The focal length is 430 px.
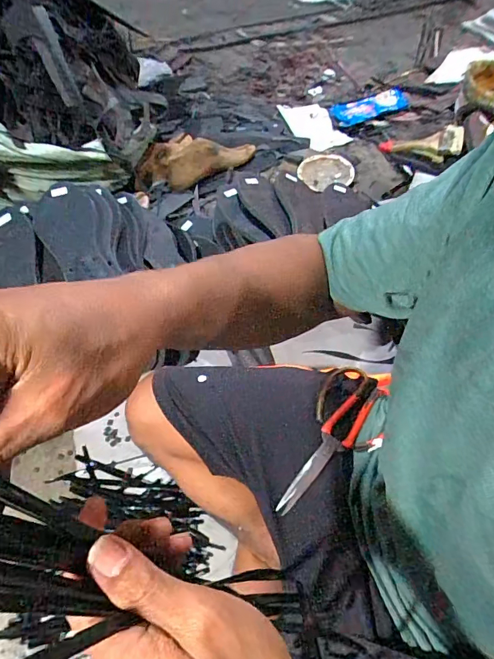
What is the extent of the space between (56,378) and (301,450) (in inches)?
17.03

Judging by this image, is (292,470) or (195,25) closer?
(292,470)

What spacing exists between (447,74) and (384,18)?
0.327 metres

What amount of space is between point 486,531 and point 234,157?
983mm

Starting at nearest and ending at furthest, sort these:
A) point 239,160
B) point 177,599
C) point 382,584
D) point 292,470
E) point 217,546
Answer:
point 177,599 → point 382,584 → point 292,470 → point 217,546 → point 239,160

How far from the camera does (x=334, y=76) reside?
4.143 feet

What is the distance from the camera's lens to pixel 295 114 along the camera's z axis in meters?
1.192

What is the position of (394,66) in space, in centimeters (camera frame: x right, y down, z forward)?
(43.5, -77.8, 126.0)

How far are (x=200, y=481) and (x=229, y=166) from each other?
0.779 meters

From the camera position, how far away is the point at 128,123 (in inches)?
37.45

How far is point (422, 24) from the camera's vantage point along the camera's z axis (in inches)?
52.05

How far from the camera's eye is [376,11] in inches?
53.78

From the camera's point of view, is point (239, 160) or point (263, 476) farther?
point (239, 160)

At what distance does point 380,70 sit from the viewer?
1260mm

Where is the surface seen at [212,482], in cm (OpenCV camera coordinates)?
(-4.7, 20.5, 57.2)

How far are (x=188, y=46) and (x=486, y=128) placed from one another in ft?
3.265

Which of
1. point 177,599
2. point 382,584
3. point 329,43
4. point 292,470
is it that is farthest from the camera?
point 329,43

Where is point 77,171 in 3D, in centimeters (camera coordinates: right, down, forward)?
(-35.7, -33.4, 90.1)

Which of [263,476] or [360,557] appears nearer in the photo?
[360,557]

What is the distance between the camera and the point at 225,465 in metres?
0.555

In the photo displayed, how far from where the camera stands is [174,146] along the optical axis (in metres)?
1.069

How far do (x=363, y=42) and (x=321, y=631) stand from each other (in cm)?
149.6

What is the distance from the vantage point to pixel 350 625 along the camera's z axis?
1.523 feet
